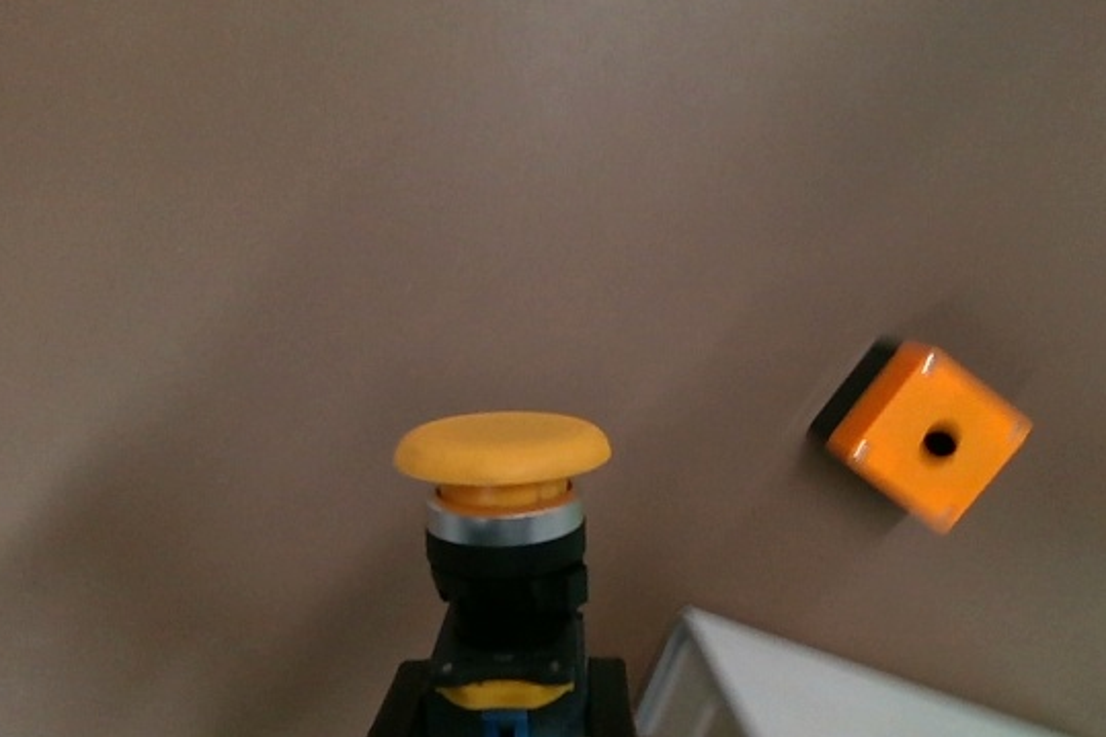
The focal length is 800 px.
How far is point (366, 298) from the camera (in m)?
0.456
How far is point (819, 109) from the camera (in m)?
0.446
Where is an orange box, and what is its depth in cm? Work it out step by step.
Pixel: (912, 419)
Endpoints: (852, 375), (987, 481)
Size in the image = sqrt((987 - 852)**2 + (481 - 375)**2) = 172 px
True size ~ 9.6 cm
Depth = focal length * true size / size in the image = 800 * 9.6 / 172 = 44.7 cm
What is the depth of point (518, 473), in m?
0.129
